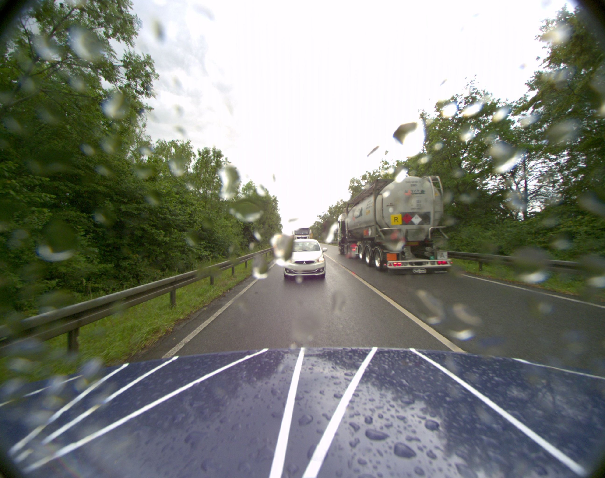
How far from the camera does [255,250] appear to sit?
23262 millimetres

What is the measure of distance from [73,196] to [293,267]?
771cm

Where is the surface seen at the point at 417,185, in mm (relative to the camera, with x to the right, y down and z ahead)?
(3745, -1839, 6966)

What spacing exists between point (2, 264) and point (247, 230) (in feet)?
67.4

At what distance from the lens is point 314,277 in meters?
8.66

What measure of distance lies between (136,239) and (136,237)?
0.07 m

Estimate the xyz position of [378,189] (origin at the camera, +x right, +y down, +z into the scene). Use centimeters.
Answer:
(333, -232, 954)

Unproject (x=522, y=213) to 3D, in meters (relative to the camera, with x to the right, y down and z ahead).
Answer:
(14.85, -1.85, 14.38)

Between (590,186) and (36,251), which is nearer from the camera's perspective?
(36,251)

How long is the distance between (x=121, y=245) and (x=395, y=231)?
1046 cm

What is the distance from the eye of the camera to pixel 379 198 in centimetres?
882

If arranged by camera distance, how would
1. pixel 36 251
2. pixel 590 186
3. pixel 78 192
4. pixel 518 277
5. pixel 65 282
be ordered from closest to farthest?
pixel 36 251 < pixel 65 282 < pixel 78 192 < pixel 518 277 < pixel 590 186

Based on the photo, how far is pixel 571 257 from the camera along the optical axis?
285 inches

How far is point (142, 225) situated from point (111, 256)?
1573 millimetres

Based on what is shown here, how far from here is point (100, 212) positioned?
813 centimetres

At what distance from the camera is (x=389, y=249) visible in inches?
308

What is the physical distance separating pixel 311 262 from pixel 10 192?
25.0ft

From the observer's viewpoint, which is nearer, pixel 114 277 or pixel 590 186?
pixel 114 277

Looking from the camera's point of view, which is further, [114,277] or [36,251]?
[114,277]

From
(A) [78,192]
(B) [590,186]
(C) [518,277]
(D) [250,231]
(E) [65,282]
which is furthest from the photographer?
(D) [250,231]

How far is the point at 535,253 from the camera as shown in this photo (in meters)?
8.80

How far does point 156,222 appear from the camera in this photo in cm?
944

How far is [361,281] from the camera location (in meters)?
7.73
